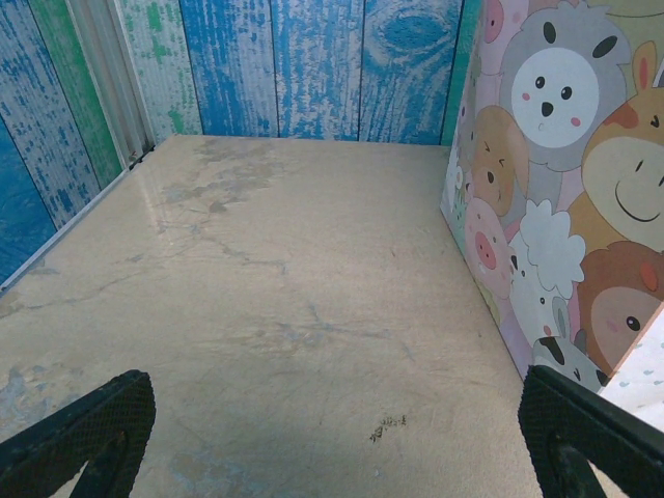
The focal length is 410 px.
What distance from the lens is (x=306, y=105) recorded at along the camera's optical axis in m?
0.463

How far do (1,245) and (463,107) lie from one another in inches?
15.01

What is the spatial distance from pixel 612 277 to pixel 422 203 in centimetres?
21.8

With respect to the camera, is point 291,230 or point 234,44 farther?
point 234,44

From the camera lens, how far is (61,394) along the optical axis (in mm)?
213

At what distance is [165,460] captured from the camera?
0.187 meters

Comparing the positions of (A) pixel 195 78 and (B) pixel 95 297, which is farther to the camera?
(A) pixel 195 78

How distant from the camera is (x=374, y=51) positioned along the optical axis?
423 mm

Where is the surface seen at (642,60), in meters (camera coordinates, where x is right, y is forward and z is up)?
(0.098, 0.127, 0.060)

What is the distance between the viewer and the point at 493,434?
0.645 feet

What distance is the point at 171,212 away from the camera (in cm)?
35.0

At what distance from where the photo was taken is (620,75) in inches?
5.34

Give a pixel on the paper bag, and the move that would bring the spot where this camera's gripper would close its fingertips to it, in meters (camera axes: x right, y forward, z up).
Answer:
(560,187), offset (0.096, 0.076, 0.060)

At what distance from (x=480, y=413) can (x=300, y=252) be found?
16.4 centimetres

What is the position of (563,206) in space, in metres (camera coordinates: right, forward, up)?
(0.098, 0.171, 0.018)

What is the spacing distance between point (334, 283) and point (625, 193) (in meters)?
0.178

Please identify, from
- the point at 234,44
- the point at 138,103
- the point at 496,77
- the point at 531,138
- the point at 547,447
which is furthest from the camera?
the point at 138,103

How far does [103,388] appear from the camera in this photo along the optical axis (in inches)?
3.19
